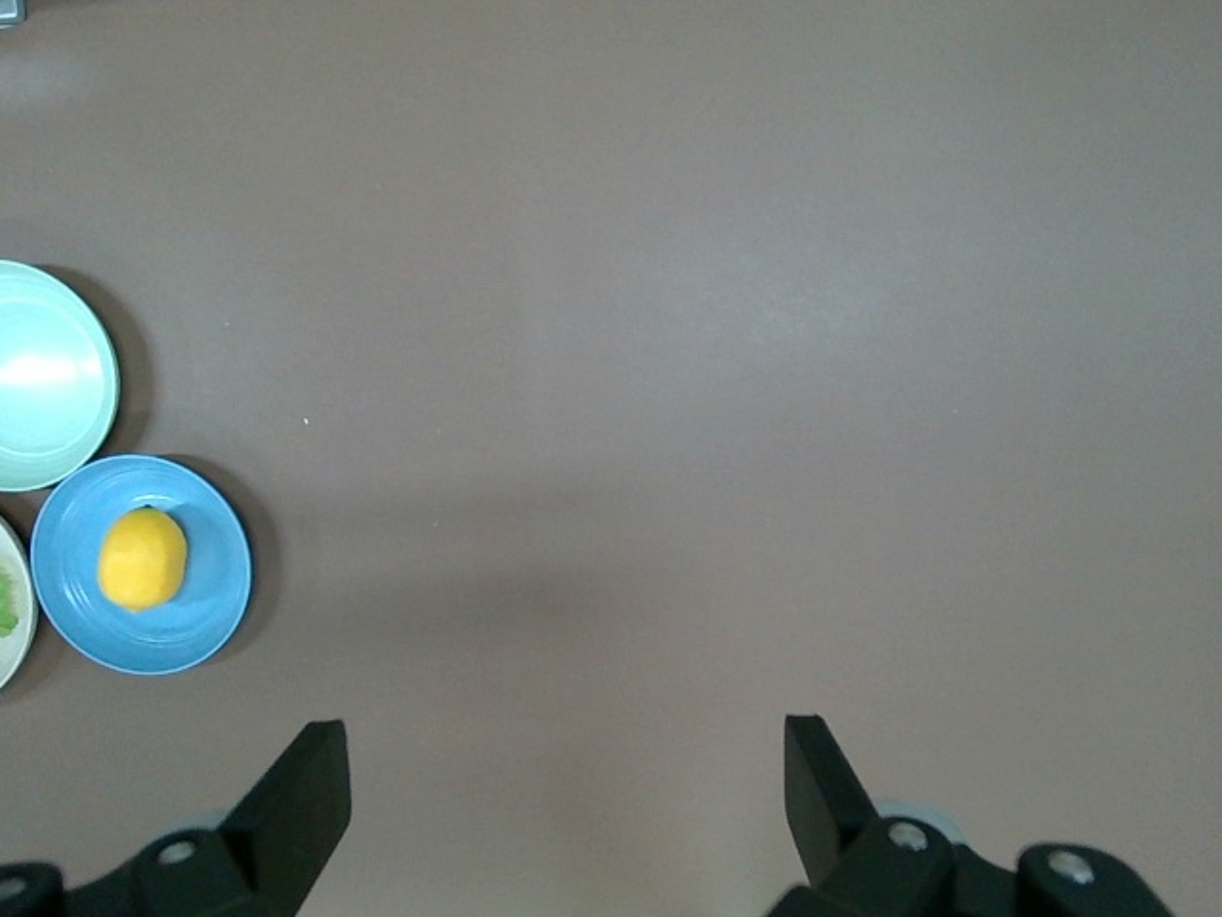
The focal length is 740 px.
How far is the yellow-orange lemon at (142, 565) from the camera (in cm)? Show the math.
Actual span ≈ 8.6 cm
Opposite edges: (142, 509), (142, 610)
Apparent span = 610 - 509 = 101 px
Depth = focal length · actual span / apparent span = 740 · 8.6 / 101 = 63.0 cm
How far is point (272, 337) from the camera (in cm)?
64.0
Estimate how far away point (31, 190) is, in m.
0.64
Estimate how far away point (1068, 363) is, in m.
0.61
